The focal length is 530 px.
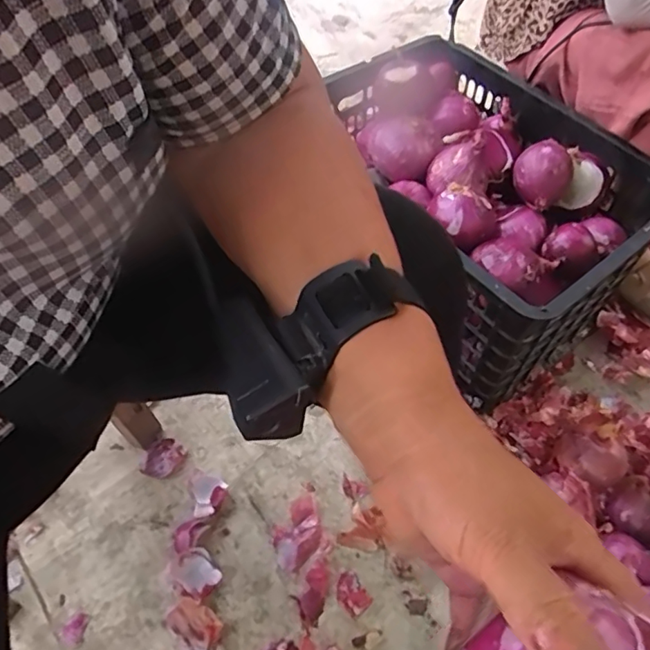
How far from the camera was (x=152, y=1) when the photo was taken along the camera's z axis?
0.755 ft

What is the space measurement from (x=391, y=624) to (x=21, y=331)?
1.819 feet

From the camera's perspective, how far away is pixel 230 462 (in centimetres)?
74.6

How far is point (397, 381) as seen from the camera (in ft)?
0.711

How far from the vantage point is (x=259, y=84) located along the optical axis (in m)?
0.283

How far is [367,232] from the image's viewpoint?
0.272 m

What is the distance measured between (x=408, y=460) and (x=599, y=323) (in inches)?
30.32

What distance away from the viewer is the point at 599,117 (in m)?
0.708

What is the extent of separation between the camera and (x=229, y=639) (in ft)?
2.037

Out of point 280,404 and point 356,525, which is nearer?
point 280,404

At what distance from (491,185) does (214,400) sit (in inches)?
19.85

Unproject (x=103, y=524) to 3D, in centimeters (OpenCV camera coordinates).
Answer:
(-28.0, 25.7, 70.4)

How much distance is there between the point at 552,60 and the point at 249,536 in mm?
802

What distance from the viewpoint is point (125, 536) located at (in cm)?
69.5

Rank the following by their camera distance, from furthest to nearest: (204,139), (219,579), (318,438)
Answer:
(318,438), (219,579), (204,139)

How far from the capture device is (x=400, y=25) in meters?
1.406

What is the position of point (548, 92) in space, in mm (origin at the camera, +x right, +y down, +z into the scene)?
(350, -362, 793)

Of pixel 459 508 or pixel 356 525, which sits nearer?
pixel 459 508

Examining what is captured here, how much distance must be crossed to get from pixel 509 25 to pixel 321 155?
2.321ft

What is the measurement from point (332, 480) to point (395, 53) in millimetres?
635

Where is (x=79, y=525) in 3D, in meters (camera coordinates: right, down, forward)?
(-0.309, 0.257, 0.703)

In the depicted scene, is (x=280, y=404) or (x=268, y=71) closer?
(x=280, y=404)

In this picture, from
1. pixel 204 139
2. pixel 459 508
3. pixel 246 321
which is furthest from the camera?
pixel 204 139
